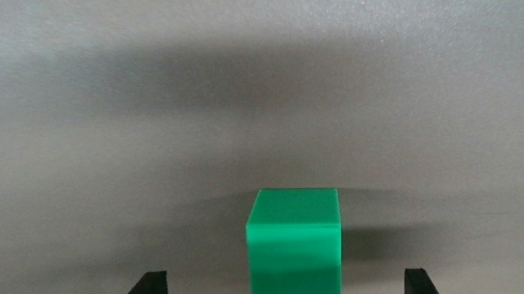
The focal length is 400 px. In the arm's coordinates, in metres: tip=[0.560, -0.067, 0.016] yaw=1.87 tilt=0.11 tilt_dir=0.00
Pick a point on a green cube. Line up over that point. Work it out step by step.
Green cube: pixel (295, 261)
Where the gripper would land: (286, 276)
Gap right in the picture ≈ 0.005 m
Gap up in the picture ≈ 0.014 m
Picture right, in the arm's axes = (cos(yaw), sin(yaw)) = (cos(1.87), sin(1.87)) = (-0.295, 0.956)
Picture up, in the arm's axes = (-sin(yaw), cos(yaw)) = (-0.956, -0.295)
Move = gap right × picture right + gap up × picture up = 0.005 × (-0.295, 0.956) + 0.014 × (-0.956, -0.295) = (-0.015, 0.001) m
New position = tip + move = (0.560, -0.067) + (-0.015, 0.001) = (0.545, -0.066) m
Distance to move = √((-0.015)² + 0.001²) = 0.015 m
Lined up before the move (within 0.02 m)? 0.015 < 0.02, so yes
